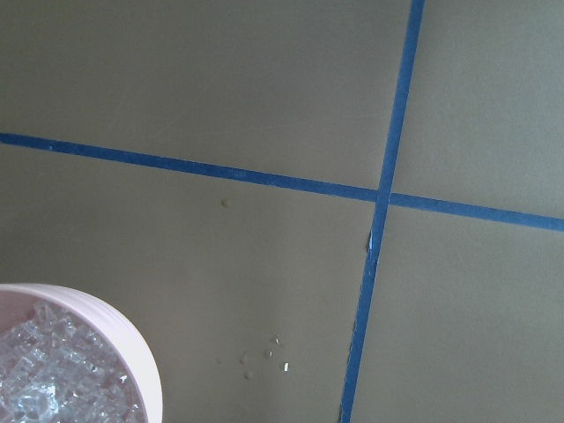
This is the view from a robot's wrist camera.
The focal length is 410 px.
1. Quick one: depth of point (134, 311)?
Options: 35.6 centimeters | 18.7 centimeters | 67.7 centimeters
35.6 centimeters
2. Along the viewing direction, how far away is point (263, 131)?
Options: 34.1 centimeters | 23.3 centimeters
34.1 centimeters
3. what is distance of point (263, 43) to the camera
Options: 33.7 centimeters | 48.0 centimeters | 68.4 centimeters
33.7 centimeters
